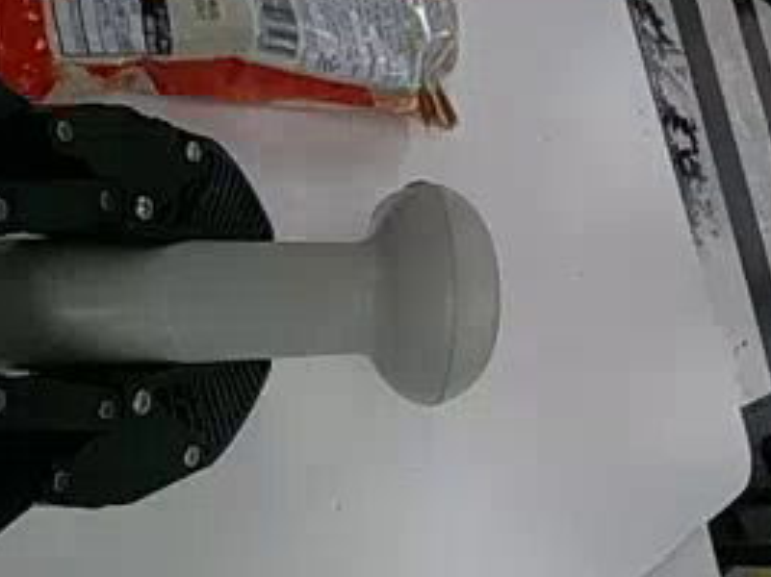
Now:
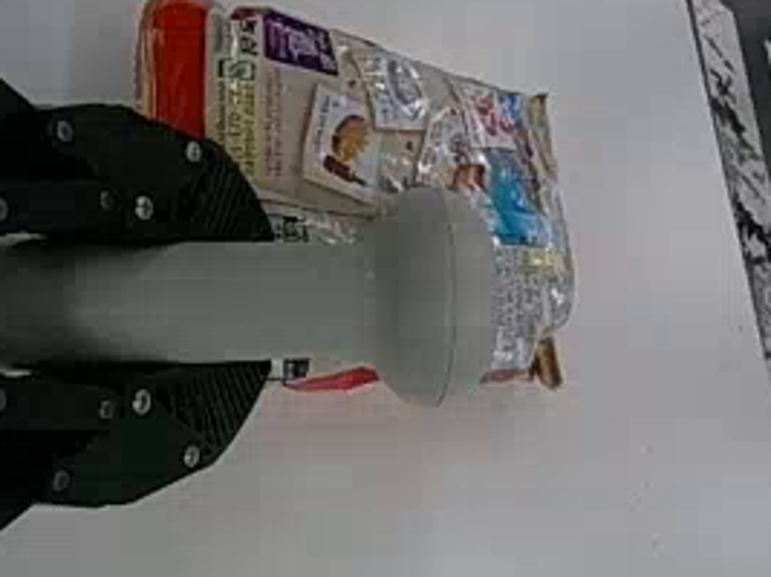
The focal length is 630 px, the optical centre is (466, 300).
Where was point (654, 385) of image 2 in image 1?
[558, 166]
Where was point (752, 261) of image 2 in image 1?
[678, 154]
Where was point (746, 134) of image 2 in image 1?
[665, 28]
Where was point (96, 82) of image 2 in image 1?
out of view
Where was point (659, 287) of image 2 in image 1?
[559, 79]
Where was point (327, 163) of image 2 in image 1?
out of view
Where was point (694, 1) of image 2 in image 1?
out of view
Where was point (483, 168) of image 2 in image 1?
out of view
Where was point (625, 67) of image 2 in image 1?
out of view
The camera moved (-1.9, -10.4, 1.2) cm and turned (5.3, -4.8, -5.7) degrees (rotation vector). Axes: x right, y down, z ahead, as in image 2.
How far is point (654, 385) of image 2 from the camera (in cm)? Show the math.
Match in image 1: (558, 166)
Lens distortion: small
Corrected for the turn = (558, 166) rotated by (-5.3, 4.8, 5.7) degrees = (621, 237)
Parallax in y = 237 - 385 = -148 px
Pixels from centre = 237 - 300 = -63 px
Depth = (focal length * move down - pixels from centre * move ahead) / parallax = (630 * (-10.4) - (-63) * 1.2) / (-148) = (-6552 - (-75.6)) / (-148) = -6476.4 / (-148) = 43.8 cm
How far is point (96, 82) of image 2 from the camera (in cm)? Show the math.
Match in image 1: out of view, so can't triangulate
Estimated depth ~ 23.7 cm
